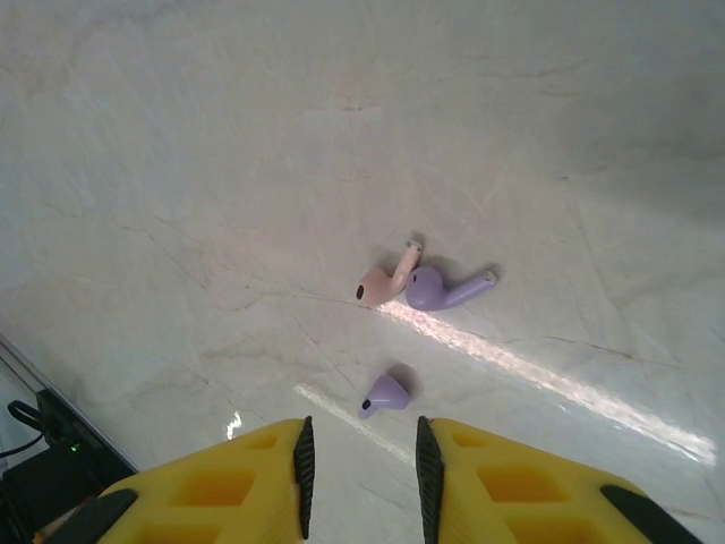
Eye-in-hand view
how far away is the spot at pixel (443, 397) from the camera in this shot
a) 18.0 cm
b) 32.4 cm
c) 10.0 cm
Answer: a
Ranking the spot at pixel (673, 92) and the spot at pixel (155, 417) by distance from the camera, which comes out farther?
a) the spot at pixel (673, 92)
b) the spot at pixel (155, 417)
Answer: b
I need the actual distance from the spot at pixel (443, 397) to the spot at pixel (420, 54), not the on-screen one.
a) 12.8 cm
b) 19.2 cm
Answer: a
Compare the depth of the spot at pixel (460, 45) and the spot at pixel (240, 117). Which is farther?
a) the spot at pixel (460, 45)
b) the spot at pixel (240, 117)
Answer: b
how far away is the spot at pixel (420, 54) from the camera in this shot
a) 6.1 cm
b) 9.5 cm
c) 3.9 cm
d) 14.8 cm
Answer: d
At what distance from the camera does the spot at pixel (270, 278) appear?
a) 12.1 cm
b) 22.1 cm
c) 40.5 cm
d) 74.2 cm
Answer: b
